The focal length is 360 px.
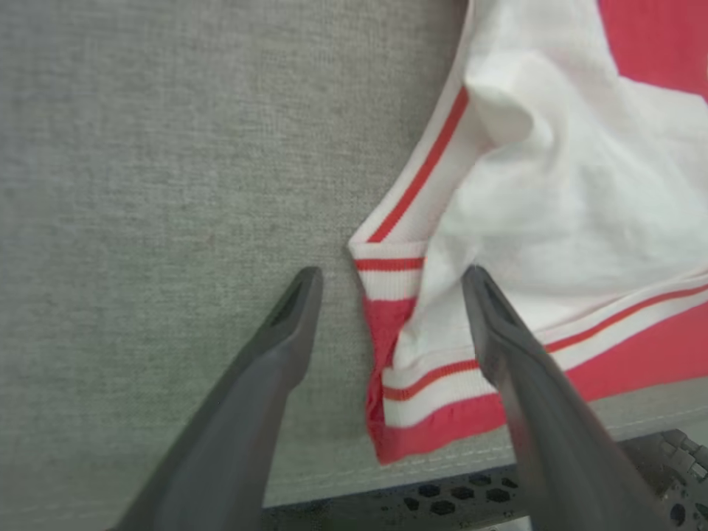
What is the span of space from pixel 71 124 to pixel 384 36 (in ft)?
0.29

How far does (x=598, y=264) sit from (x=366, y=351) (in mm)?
78

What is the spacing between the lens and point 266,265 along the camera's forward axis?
0.340ft

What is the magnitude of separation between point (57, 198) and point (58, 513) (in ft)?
0.28

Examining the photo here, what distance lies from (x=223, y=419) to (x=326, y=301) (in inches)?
1.90

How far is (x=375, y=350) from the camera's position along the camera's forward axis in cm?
11.1

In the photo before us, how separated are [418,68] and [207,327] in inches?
3.90

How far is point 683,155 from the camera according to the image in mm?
113

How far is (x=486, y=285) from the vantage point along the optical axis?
0.09m

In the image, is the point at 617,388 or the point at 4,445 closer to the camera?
the point at 4,445

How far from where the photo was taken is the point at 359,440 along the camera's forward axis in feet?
0.38

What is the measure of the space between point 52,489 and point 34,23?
0.402ft

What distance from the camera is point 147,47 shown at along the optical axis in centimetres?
9.4

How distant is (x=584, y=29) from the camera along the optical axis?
0.296ft

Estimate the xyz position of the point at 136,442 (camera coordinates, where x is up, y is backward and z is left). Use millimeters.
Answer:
(-49, -103, 60)

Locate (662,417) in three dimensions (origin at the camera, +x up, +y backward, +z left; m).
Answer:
(-0.068, -0.147, -0.136)

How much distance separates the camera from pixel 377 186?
0.354ft

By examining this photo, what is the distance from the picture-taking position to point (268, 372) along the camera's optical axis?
7.5cm

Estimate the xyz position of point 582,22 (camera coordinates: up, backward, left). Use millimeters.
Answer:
(67, -90, -62)
